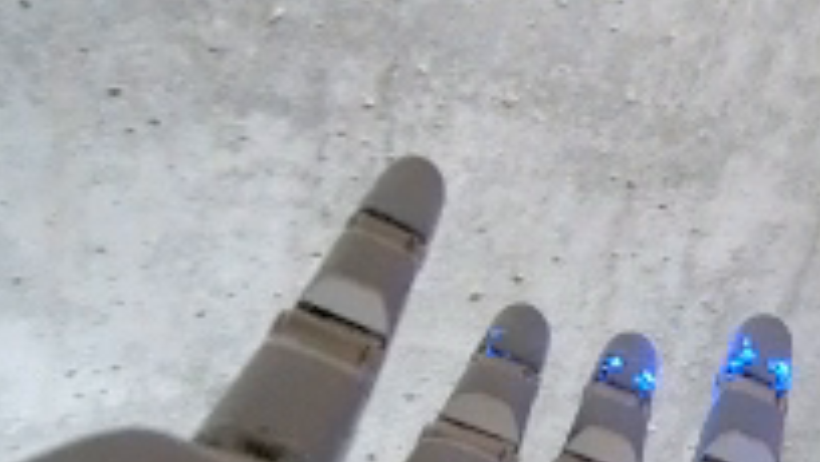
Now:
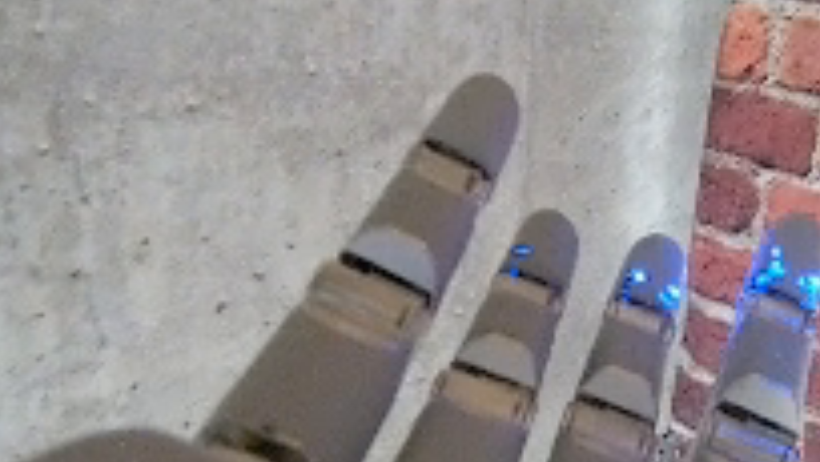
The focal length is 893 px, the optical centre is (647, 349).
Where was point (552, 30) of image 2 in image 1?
out of view
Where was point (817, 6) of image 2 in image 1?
out of view
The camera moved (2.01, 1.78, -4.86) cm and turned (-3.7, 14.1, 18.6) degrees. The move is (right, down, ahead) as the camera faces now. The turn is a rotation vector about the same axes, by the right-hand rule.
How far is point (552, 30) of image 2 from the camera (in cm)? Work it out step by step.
Match in image 1: out of view, so can't triangulate
Estimated depth ≈ 74.5 cm
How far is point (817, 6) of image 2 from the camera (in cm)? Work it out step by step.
Match in image 1: out of view, so can't triangulate
Estimated depth ≈ 74.9 cm
